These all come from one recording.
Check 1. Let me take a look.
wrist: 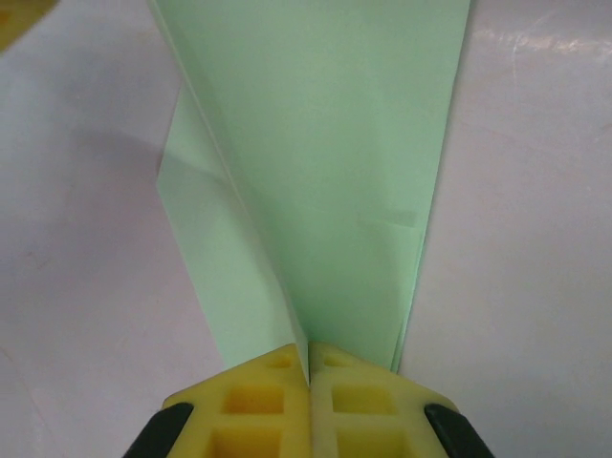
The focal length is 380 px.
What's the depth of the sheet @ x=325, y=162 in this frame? Close to 0.10 metres.
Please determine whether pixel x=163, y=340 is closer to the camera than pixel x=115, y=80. Yes.
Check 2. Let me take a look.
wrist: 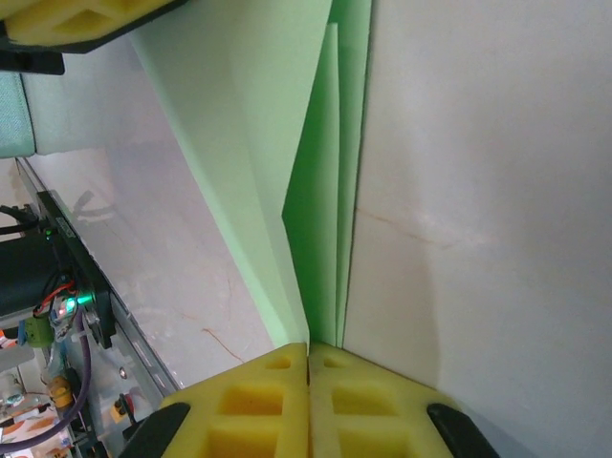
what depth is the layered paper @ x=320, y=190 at Looks like 0.08 metres.
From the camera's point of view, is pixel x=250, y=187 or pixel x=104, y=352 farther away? Looks like pixel x=104, y=352.
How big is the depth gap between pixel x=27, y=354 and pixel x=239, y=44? Estimated 1.07 metres.
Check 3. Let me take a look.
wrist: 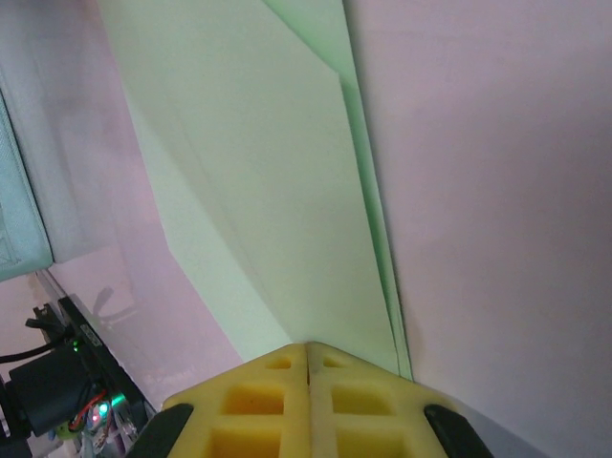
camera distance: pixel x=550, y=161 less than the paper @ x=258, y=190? Yes.
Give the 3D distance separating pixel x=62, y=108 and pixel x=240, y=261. About 0.15 metres, straight-line.
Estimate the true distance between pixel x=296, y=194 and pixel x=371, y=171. Just about 0.02 metres.
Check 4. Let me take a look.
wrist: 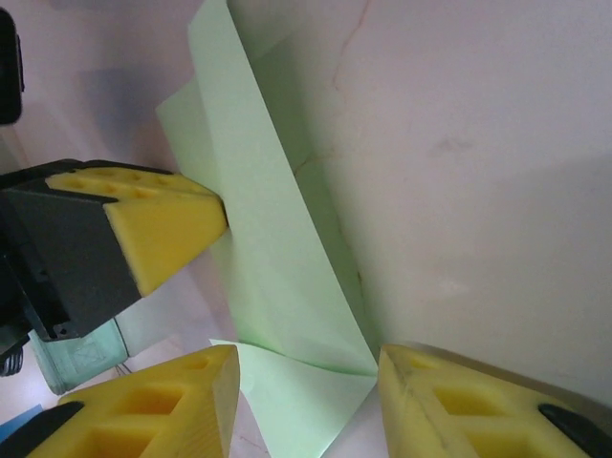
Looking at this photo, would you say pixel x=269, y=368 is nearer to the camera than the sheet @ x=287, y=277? No.
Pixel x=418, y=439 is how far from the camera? About 0.06 metres from the camera.
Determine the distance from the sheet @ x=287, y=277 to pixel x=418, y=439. That's roughly 0.07 metres.
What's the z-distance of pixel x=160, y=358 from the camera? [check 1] Maybe 0.13 metres.
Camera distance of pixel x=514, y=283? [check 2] It's 0.05 metres away.
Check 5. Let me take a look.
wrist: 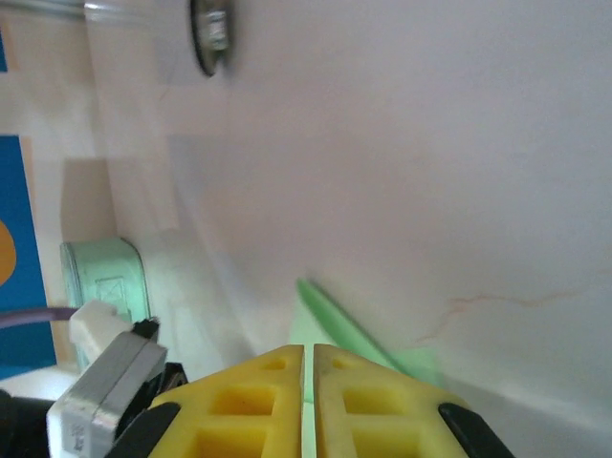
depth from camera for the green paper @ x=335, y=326 Somewhere near 0.16 metres.
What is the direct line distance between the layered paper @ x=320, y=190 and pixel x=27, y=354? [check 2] approx 1.44 metres
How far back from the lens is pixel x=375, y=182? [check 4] Close to 0.09 metres.
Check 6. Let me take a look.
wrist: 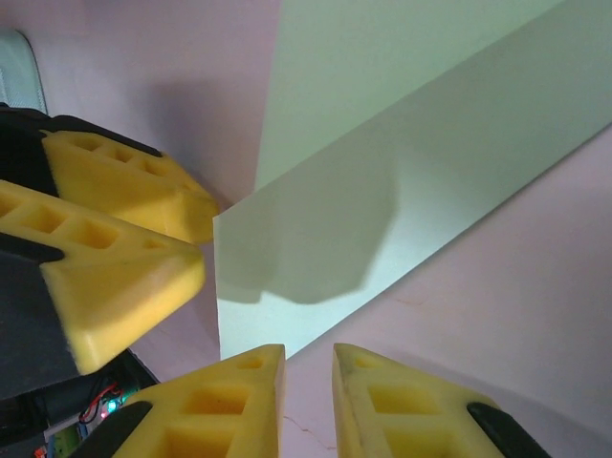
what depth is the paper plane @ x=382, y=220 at Maybe 0.10 metres.
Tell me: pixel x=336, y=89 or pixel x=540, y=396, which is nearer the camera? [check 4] Pixel x=540, y=396 is closer.
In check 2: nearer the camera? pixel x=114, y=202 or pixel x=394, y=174 Pixel x=394, y=174.
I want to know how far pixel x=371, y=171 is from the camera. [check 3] 0.06 metres from the camera.
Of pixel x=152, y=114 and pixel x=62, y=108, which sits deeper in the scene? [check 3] pixel x=62, y=108
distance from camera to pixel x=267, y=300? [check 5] I'd estimate 0.21 metres.
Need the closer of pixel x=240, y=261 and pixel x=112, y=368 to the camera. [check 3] I'd say pixel x=240, y=261.
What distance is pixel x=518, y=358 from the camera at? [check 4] Around 0.08 metres.
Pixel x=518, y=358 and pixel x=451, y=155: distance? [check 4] They're about 0.04 metres apart.
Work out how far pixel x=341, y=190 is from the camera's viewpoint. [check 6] Around 0.10 metres.
